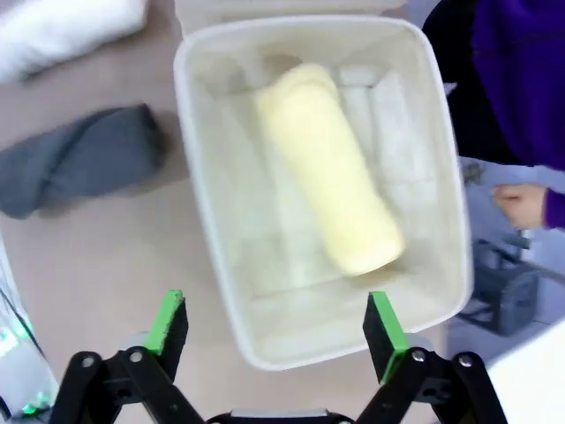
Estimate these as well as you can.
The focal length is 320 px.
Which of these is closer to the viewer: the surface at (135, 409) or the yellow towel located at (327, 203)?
The yellow towel located at (327, 203) is closer.
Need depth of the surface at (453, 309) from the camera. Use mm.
That's 274 millimeters.
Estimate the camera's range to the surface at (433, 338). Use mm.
Estimated at 416 millimeters.
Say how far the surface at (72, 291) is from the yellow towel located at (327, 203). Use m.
It comes to 0.334 meters.
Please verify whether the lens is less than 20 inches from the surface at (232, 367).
yes
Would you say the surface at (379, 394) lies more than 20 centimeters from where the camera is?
no
